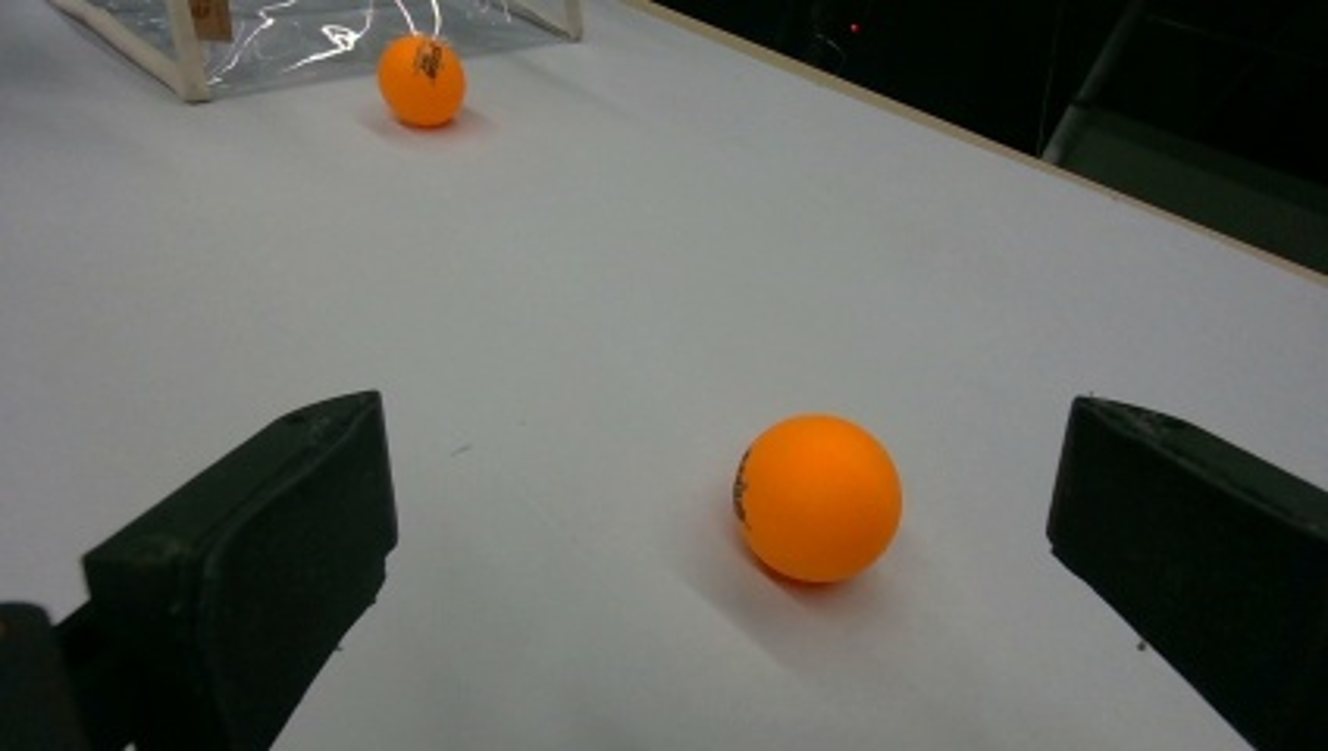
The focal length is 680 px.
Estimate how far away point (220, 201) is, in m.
0.260
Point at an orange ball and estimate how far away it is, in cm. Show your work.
Pixel: (421, 73)
Edge pixels: (380, 81), (465, 81)
Span in the image = 465 − 380 = 85 px
Real span ≈ 3.8 cm
Distance from the camera = focal length × real span ÷ span in the image = 680 × 3.8 ÷ 85 = 30.4 cm
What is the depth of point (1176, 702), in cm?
16.3
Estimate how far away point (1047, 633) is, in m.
0.172
